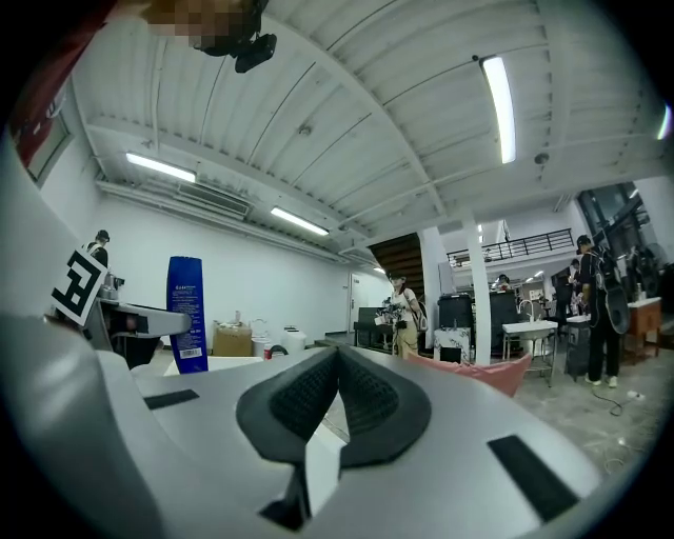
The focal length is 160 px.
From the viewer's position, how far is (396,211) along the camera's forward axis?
283.6 cm

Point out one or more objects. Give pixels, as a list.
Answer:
- bottle [187, 313]

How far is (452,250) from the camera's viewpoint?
22.468 feet

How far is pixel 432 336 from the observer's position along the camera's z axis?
8.273 feet

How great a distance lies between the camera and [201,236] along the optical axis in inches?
101.60

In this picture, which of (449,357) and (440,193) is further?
(440,193)

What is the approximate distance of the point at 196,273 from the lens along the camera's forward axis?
0.618 ft

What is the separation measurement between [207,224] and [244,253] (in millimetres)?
977

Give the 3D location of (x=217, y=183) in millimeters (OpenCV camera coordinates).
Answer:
(-2032, -1401, 2093)

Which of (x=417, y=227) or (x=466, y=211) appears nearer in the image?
(x=466, y=211)

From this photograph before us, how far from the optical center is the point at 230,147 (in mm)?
1512

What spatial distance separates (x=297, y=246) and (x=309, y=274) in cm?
93.1

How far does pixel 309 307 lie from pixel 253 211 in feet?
8.957

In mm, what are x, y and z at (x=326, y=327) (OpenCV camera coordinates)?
(-354, 1769, 4461)

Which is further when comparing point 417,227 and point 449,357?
point 417,227

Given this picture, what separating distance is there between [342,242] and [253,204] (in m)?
2.324

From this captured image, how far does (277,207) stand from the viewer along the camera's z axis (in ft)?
7.649

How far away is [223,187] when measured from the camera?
220.9cm
